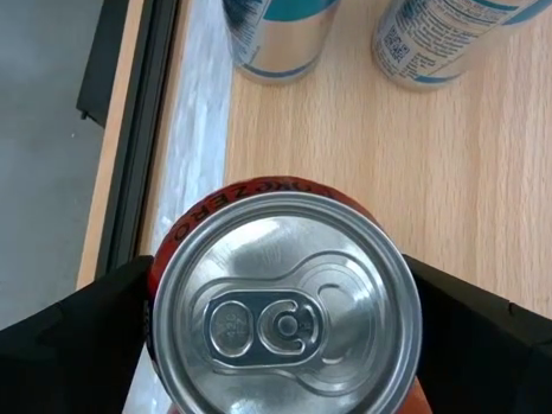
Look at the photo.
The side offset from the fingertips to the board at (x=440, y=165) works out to 0.101 meters to the right.
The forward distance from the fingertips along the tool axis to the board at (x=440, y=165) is 0.100 meters.
